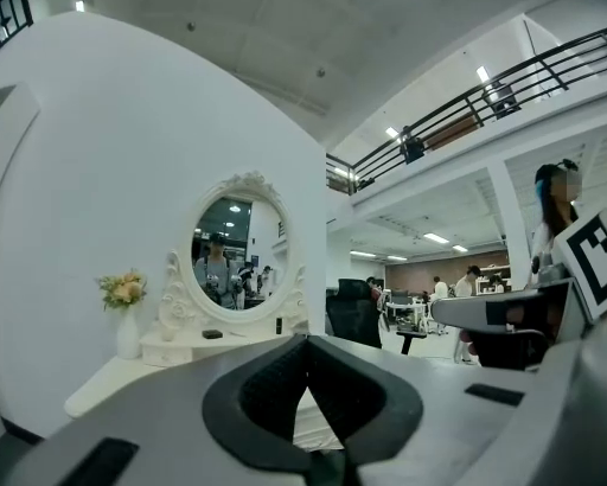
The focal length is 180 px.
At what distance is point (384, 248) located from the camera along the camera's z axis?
16.193 feet

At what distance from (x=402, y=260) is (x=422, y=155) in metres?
3.42

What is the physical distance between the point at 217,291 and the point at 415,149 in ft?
12.51

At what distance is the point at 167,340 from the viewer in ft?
1.60

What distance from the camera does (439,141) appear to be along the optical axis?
8.449 ft

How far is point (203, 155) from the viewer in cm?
76.0

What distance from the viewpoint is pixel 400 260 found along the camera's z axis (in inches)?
205.20

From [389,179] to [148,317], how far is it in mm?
3403

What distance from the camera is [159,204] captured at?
632 mm

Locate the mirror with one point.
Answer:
(238, 260)

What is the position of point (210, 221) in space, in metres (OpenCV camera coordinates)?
(-0.422, -0.101, 0.761)

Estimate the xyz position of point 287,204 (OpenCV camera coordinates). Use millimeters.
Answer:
(-86, -208, 950)

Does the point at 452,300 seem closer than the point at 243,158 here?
Yes

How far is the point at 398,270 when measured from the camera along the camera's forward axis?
5262 mm

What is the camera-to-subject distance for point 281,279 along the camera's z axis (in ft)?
2.84

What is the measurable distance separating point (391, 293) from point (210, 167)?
5.61m

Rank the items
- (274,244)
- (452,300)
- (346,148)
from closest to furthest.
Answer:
(452,300) < (274,244) < (346,148)

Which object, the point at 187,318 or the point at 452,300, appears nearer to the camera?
the point at 452,300
